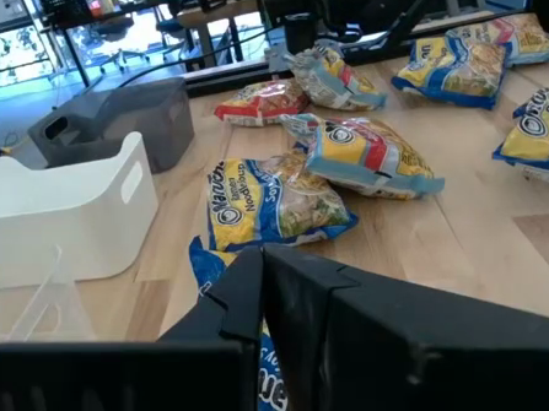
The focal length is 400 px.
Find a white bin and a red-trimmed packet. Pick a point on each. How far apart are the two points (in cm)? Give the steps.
White bin: pixel (77, 207), depth ≈ 30.9 cm
Red-trimmed packet: pixel (265, 99), depth ≈ 55.4 cm
Offset in the image plane ≈ 22.4 cm
Depth offset = 55.4 - 30.9 = 24.5 cm
Total distance = sqrt(offset in the image plane^2 + depth offset^2) = sqrt(22.4^2 + 24.5^2) = 33.2 cm
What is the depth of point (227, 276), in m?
0.08
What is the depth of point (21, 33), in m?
3.87
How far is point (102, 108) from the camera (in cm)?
65.4
